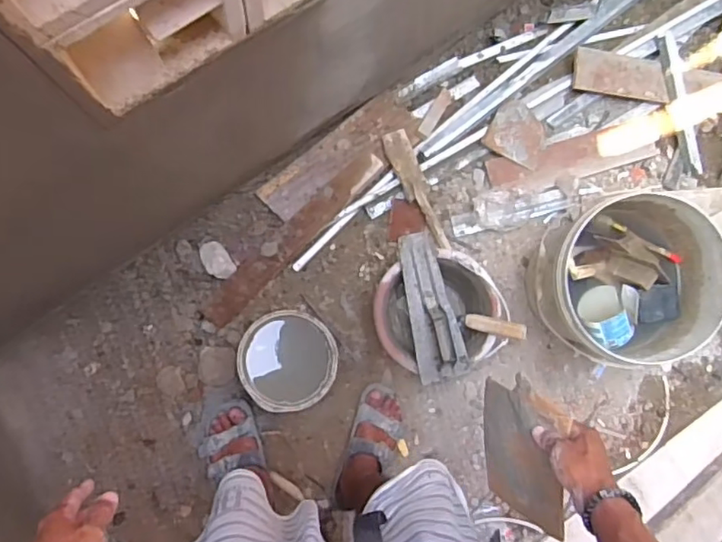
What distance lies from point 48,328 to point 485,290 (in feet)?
2.760

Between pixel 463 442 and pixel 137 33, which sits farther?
pixel 463 442

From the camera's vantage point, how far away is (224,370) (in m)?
1.238

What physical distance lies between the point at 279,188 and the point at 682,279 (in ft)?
2.742

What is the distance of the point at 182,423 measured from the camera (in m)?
1.226

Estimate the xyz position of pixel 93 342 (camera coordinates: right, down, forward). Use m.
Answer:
(-0.519, 0.141, 1.230)

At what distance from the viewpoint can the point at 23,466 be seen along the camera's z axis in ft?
3.783

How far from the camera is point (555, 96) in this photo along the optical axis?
1.312m

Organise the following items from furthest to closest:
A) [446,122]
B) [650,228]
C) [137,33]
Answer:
1. [446,122]
2. [650,228]
3. [137,33]

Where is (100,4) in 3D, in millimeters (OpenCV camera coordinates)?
(-208, -213, 506)

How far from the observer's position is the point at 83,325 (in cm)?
123.0

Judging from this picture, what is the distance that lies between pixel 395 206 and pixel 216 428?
0.581 metres

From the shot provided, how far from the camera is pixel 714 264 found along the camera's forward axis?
1007 mm

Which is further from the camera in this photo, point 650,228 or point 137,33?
point 650,228

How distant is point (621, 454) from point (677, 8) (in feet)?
3.378

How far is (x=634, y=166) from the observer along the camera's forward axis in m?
1.331

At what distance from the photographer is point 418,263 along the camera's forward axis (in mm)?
1148

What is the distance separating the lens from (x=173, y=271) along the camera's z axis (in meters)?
1.239

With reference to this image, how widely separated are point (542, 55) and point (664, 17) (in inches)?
11.93

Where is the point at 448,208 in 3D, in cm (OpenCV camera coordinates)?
(19.4, -13.7, 131.4)

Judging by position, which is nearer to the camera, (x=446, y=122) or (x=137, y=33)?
(x=137, y=33)

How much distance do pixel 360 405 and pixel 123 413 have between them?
46.2 centimetres

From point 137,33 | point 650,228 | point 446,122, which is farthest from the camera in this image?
point 446,122
